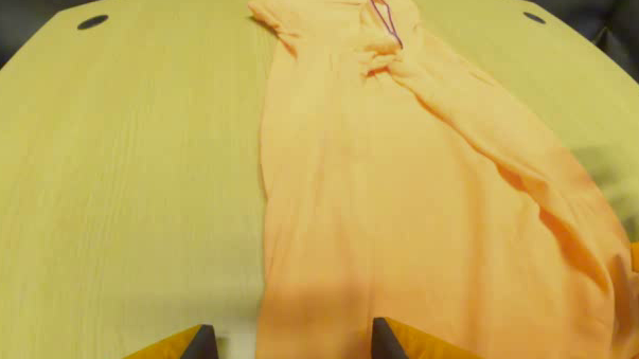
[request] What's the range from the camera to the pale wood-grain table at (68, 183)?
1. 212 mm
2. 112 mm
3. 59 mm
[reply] 1. 212 mm
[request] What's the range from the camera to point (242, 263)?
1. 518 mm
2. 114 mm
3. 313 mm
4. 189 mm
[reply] 4. 189 mm
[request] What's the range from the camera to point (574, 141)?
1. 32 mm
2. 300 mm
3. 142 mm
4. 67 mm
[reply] 2. 300 mm
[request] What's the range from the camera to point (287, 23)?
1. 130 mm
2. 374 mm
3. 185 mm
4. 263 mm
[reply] 2. 374 mm
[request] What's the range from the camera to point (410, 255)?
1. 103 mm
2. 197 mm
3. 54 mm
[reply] 2. 197 mm
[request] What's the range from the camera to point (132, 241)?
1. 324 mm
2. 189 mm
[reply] 2. 189 mm
